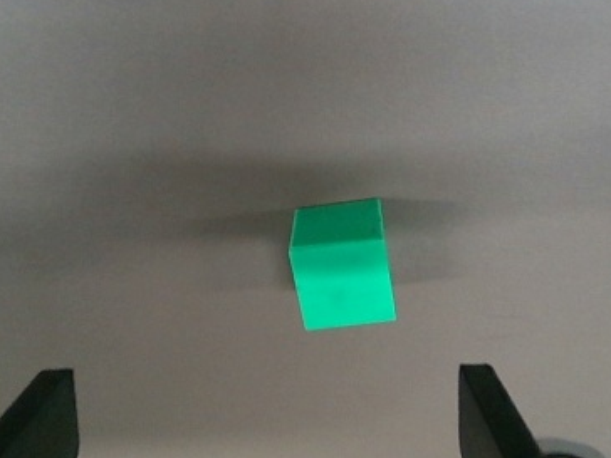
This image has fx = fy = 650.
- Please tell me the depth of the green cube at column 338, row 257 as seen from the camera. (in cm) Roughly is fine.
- 24 cm or so.
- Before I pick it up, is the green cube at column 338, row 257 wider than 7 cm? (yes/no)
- no
